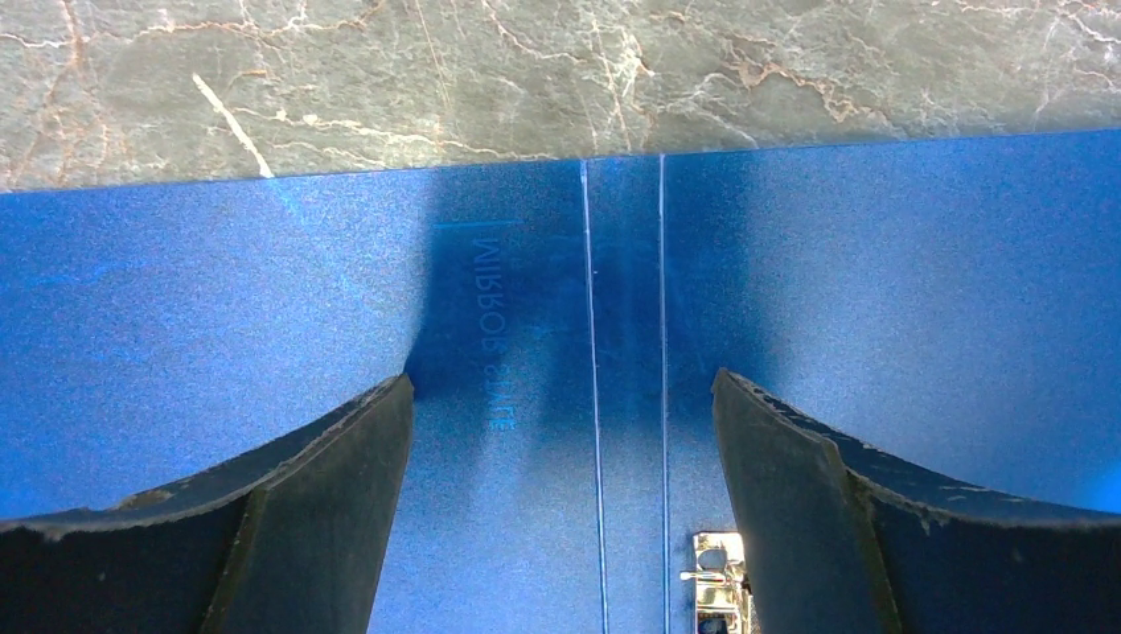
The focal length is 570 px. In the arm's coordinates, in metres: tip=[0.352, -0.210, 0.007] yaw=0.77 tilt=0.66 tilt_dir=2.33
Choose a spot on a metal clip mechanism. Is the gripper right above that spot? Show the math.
Metal clip mechanism: at (722, 568)
Spot straight below the gripper: (562, 389)
Offset right in the picture ≈ 0.045 m
Offset up in the picture ≈ -0.054 m
Picture right, in the arm's axes = (cos(yaw), sin(yaw)) = (cos(0.77), sin(0.77)) = (0.718, 0.696)
Picture up, in the arm's axes = (-sin(yaw), cos(yaw)) = (-0.696, 0.718)
Move = offset right × picture right + offset up × picture up = 0.045 × (0.718, 0.696) + (-0.054) × (-0.696, 0.718) = (0.070, -0.007) m
Target = tip + move = (0.352, -0.210) + (0.070, -0.007) = (0.422, -0.217) m
Distance to move = √(0.070² + (-0.007)²) = 0.070 m
Lined up (within 0.02 m)? 0.070 ≥ 0.02, so no
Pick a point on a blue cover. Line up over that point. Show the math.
Blue cover: at (889, 276)
Spot straight below the gripper: (562, 389)
Offset right in the picture ≈ 0.081 m
Offset up in the picture ≈ 0.030 m
Picture right, in the arm's axes = (cos(yaw), sin(yaw)) = (cos(0.77), sin(0.77)) = (0.718, 0.696)
Picture up, in the arm's axes = (-sin(yaw), cos(yaw)) = (-0.696, 0.718)
Move = offset right × picture right + offset up × picture up = 0.081 × (0.718, 0.696) + 0.030 × (-0.696, 0.718) = (0.037, 0.078) m
Target = tip + move = (0.352, -0.210) + (0.037, 0.078) = (0.389, -0.132) m
Distance to move = √(0.037² + 0.078²) = 0.086 m
Already lined up (within 0.02 m)? 0.086 ≥ 0.02, so no
